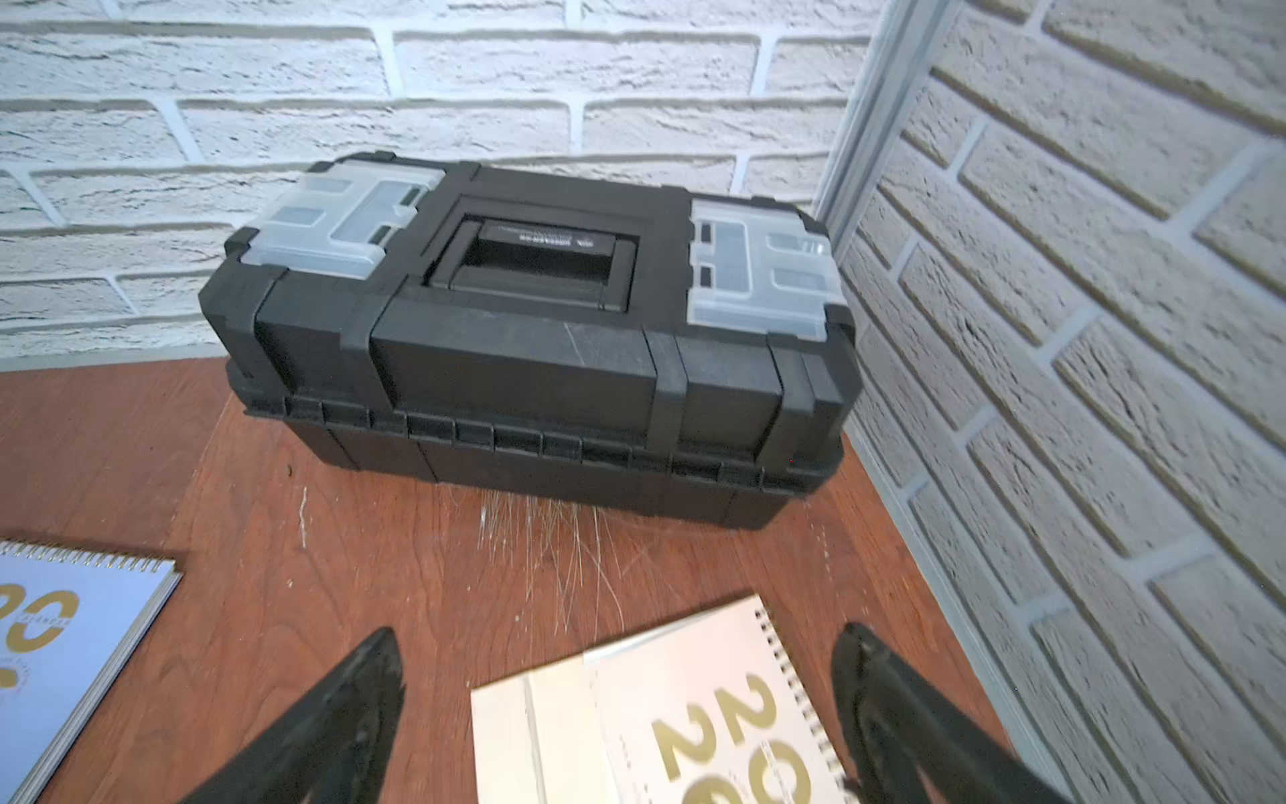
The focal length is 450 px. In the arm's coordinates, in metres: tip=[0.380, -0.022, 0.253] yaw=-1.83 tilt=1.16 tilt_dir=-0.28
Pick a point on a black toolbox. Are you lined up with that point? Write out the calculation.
Black toolbox: at (529, 333)
Spot straight below the gripper: (603, 747)
Gap right in the image ≈ -0.051 m
Gap up in the image ≈ 0.163 m
Image right, in the arm's axes = (cos(yaw), sin(yaw)) = (cos(-1.83), sin(-1.83)) = (-0.256, -0.967)
Image up, in the arm's axes = (-sin(yaw), cos(yaw)) = (0.967, -0.256)
Move = gap right * image right + gap up * image up = -0.051 * (-0.256, -0.967) + 0.163 * (0.967, -0.256) = (0.171, 0.008) m
Goal = tip + move = (0.380, -0.022) + (0.171, 0.008) = (0.551, -0.014) m
Distance to move = sqrt(0.171^2 + 0.008^2) = 0.171 m
Lined up (within 0.02 m)? 0.171 >= 0.02, so no
